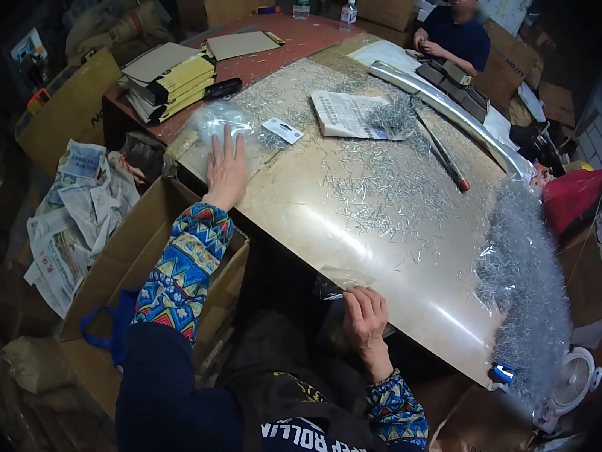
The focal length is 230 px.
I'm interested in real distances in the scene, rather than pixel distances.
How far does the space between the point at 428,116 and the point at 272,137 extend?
0.532 metres

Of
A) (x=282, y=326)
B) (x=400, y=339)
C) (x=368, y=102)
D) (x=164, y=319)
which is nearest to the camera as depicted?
(x=164, y=319)

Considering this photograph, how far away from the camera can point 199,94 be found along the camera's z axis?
0.553m

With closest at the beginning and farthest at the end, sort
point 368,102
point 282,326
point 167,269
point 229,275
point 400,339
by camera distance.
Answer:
point 167,269 < point 400,339 < point 229,275 < point 282,326 < point 368,102

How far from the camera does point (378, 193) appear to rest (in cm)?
49.2

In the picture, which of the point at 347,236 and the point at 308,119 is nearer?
the point at 347,236

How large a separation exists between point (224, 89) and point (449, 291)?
795 mm

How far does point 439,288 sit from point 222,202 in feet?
1.539

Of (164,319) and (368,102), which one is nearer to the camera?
(164,319)

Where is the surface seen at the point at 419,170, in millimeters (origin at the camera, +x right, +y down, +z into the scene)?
(305, -144, 530)

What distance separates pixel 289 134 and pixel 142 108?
0.484 metres

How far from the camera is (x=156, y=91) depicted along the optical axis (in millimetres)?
499

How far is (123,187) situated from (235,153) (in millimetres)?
510

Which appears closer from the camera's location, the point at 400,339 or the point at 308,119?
the point at 400,339

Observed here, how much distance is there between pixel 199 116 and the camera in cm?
51.9

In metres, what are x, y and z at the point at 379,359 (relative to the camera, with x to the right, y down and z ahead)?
(0.148, 0.248, 0.363)

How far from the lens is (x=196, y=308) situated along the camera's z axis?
11.25 inches

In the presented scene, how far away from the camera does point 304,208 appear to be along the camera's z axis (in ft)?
1.523

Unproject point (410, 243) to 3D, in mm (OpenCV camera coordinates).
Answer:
(232, 37, 452)

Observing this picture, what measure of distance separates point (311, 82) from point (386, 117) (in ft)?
0.893

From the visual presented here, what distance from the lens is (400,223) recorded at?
467 mm

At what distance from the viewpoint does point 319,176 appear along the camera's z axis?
0.495 metres

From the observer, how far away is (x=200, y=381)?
2.362ft
